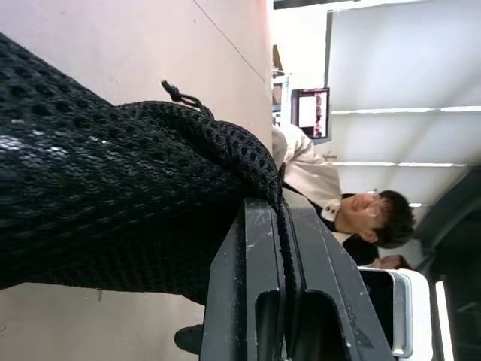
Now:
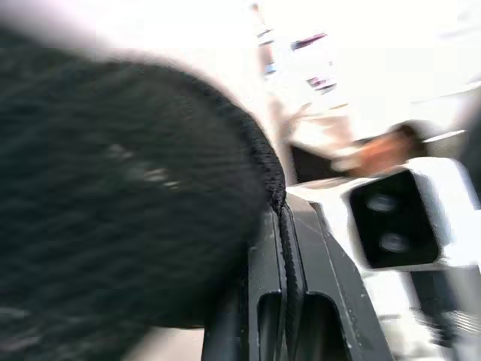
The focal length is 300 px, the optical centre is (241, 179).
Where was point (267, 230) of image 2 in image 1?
on the gripper
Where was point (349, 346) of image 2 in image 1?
on the gripper
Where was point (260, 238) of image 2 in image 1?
on the gripper
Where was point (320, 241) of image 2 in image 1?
on the gripper
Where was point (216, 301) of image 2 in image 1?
on the gripper
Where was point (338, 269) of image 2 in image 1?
on the gripper
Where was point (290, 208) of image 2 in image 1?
on the gripper
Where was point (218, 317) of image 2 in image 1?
on the gripper
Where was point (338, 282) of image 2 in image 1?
on the gripper
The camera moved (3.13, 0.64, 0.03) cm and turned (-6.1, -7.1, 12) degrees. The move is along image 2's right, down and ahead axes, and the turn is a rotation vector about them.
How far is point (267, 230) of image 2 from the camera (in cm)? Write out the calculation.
Match in image 1: it moves with the camera, so can't triangulate
Depth by eye ≈ 7.3 cm
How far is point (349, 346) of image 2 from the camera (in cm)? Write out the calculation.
Match in image 1: it moves with the camera, so can't triangulate
Depth by eye ≈ 5.3 cm
